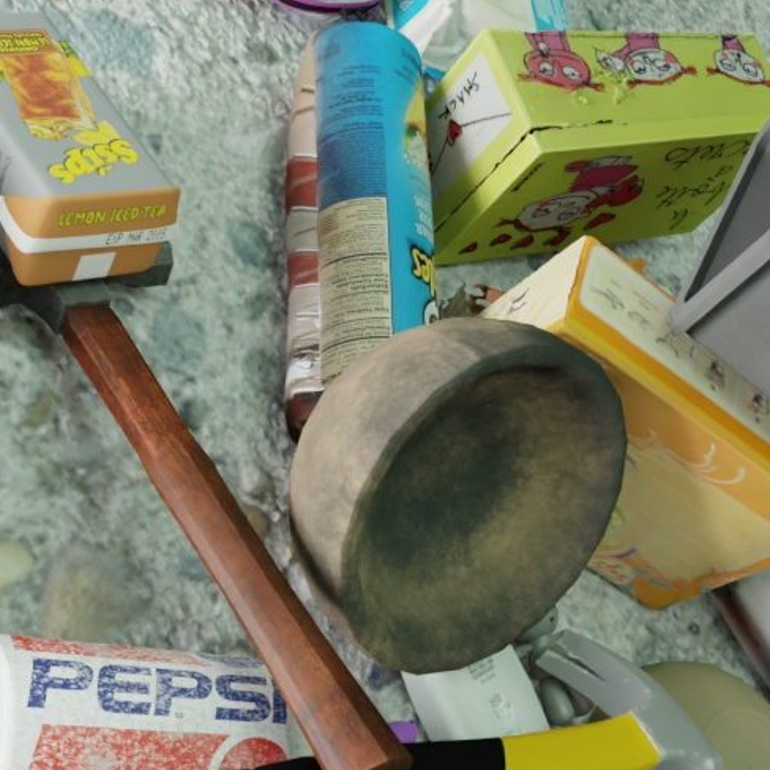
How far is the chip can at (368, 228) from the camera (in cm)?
74.0
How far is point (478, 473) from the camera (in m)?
0.609
